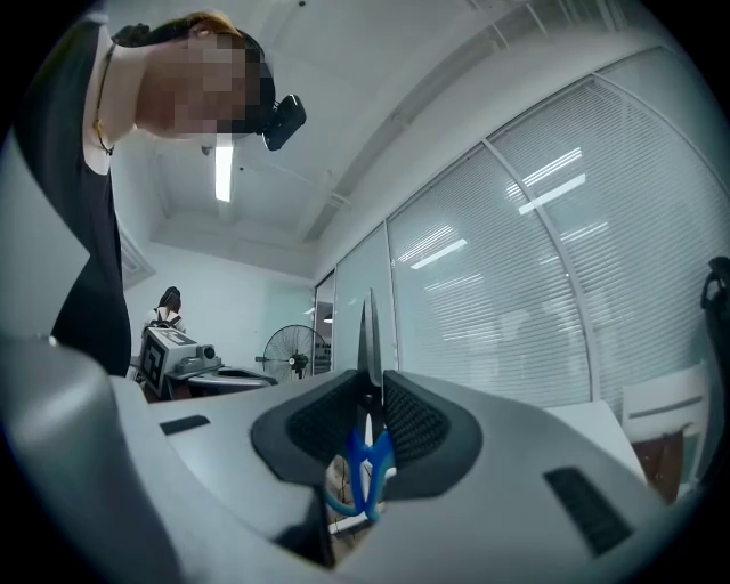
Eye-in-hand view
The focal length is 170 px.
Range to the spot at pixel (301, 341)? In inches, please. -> 69.9 inches
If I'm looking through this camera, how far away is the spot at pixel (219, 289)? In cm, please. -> 223.0 centimeters
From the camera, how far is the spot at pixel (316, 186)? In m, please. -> 2.358 meters
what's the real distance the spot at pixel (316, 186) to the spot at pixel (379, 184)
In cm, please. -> 106.9 centimeters
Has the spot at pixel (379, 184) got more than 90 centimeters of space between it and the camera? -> Yes
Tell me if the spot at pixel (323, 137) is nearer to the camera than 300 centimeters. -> Yes
